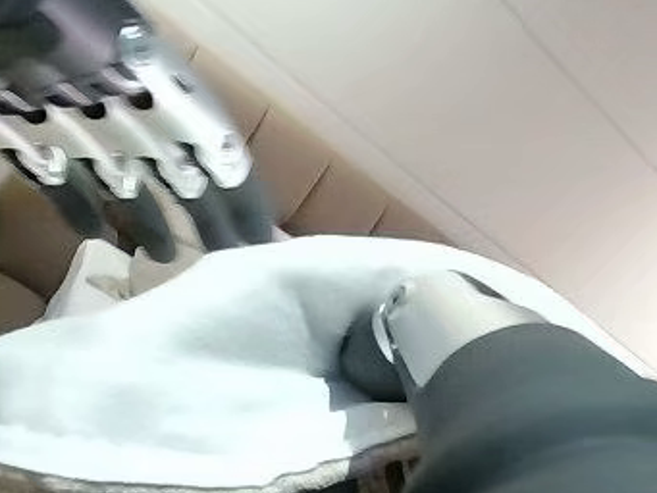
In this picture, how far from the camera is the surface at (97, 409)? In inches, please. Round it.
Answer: Roughly 4 in from the viewpoint.
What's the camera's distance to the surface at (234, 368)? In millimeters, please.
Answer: About 104 mm.
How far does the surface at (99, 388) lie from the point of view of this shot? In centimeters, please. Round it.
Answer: 10 cm from the camera.
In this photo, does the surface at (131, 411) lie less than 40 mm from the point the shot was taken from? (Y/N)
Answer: N
